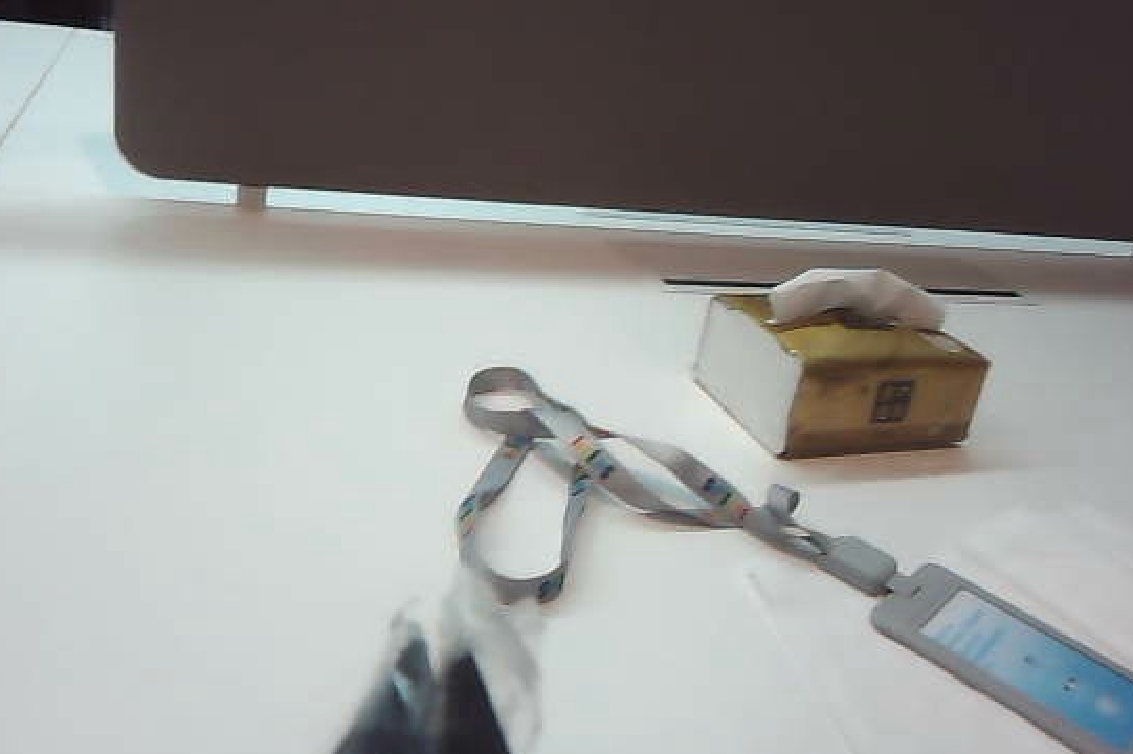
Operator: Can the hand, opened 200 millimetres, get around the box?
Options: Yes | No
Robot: Yes
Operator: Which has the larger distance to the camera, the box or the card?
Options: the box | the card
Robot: the box
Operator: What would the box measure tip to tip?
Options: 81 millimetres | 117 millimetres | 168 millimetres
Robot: 168 millimetres
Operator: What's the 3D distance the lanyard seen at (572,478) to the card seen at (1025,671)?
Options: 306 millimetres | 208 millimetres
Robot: 208 millimetres
